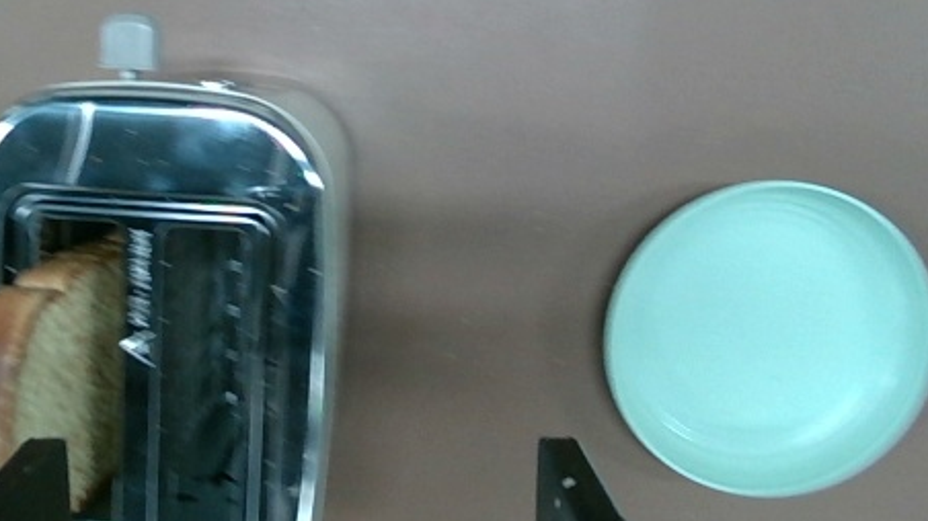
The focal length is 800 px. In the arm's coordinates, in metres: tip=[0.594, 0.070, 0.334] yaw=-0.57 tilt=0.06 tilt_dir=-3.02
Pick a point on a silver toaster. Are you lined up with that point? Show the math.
Silver toaster: at (167, 187)
Going straight down, the gripper lands at: (366, 183)
Offset right in the picture: about -0.073 m
Offset up in the picture: about 0.029 m
Picture right, in the arm's axes = (cos(yaw), sin(yaw)) = (cos(-0.57), sin(-0.57)) = (0.842, -0.540)
Picture up, in the arm's axes = (-sin(yaw), cos(yaw)) = (0.540, 0.842)
Move = offset right * picture right + offset up * picture up = -0.073 * (0.842, -0.540) + 0.029 * (0.540, 0.842) = (-0.046, 0.064) m
Target = tip + move = (0.594, 0.070) + (-0.046, 0.064) = (0.548, 0.134) m
Distance to move = sqrt((-0.046)^2 + 0.064^2) = 0.079 m
Lined up (within 0.02 m)? 0.079 >= 0.02, so no
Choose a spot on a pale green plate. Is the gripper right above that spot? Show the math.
Pale green plate: at (770, 333)
Going straight down, the gripper lands at: (366, 183)
Offset right in the picture: about 0.256 m
Offset up in the picture: about -0.099 m
Picture right, in the arm's axes = (cos(yaw), sin(yaw)) = (cos(-0.57), sin(-0.57)) = (0.842, -0.540)
Picture up, in the arm's axes = (-sin(yaw), cos(yaw)) = (0.540, 0.842)
Move = offset right * picture right + offset up * picture up = 0.256 * (0.842, -0.540) + (-0.099) * (0.540, 0.842) = (0.162, -0.222) m
Target = tip + move = (0.594, 0.070) + (0.162, -0.222) = (0.756, -0.152) m
Distance to move = sqrt(0.162^2 + (-0.222)^2) = 0.275 m
Lined up (within 0.02 m)? 0.275 >= 0.02, so no
